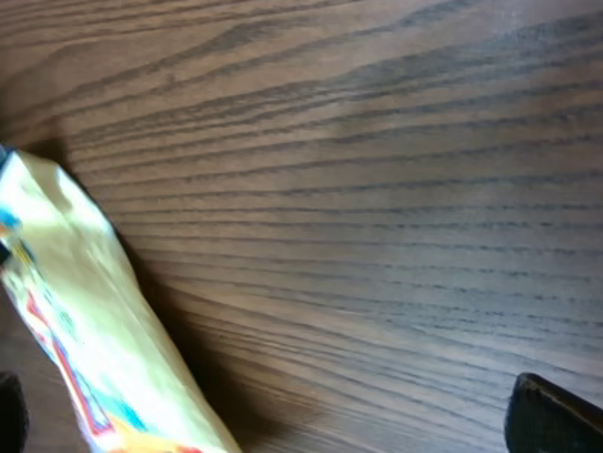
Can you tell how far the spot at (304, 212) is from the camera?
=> 20.6 centimetres
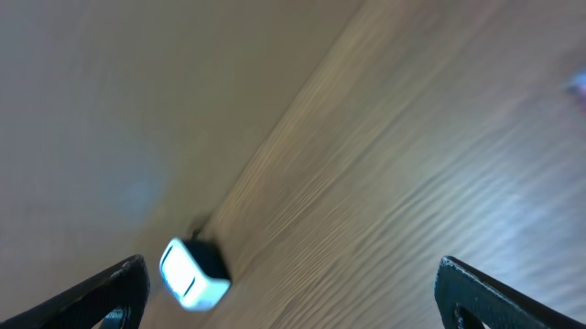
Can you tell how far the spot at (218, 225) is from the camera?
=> 61.0 centimetres
